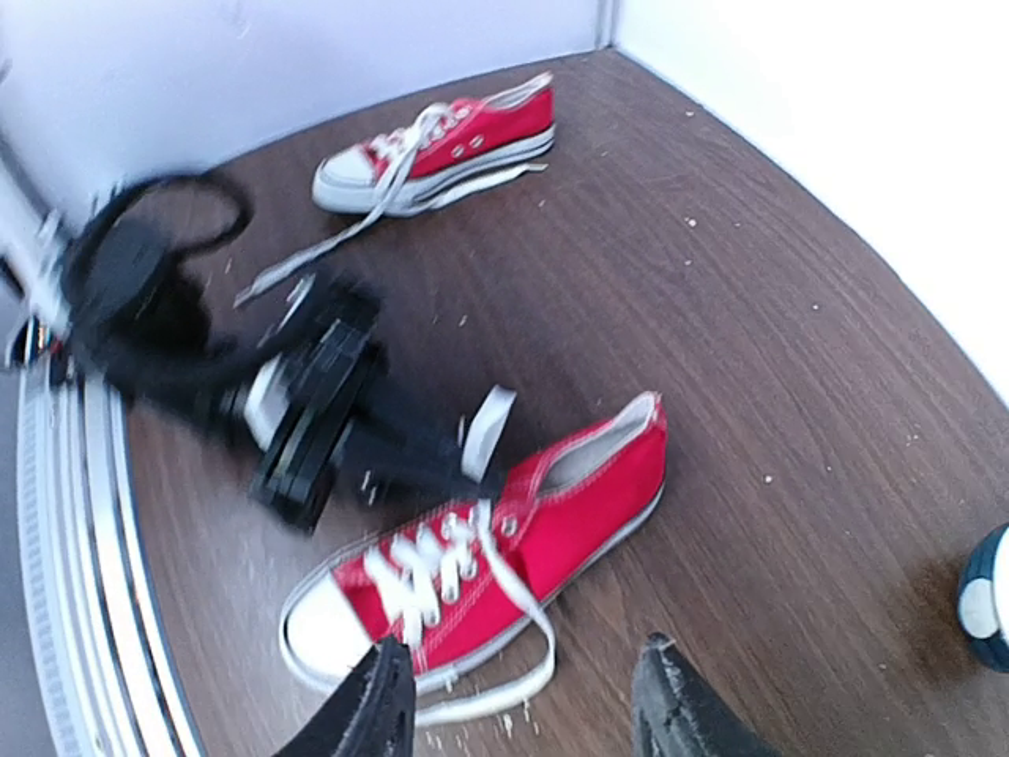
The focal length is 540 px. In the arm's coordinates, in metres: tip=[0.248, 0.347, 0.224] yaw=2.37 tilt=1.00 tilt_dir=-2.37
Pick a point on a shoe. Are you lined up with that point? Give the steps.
Shoe: pixel (415, 169)
Spot straight below the gripper: (509, 679)
Error right in the picture ≈ -0.082 m
Error up in the picture ≈ 0.397 m
Picture right, in the arm's axes = (cos(yaw), sin(yaw)) = (cos(2.37), sin(2.37)) = (-0.717, 0.697)
Picture up, in the arm's axes = (-sin(yaw), cos(yaw)) = (-0.697, -0.717)
Move = error right × picture right + error up × picture up = -0.082 × (-0.717, 0.697) + 0.397 × (-0.697, -0.717) = (-0.218, -0.342) m
Goal = tip + move = (0.248, 0.347) + (-0.218, -0.342) = (0.030, 0.005) m
Length of the move = √((-0.218)² + (-0.342)²) = 0.406 m
Lined up (within 0.02 m)? 0.406 ≥ 0.02, so no
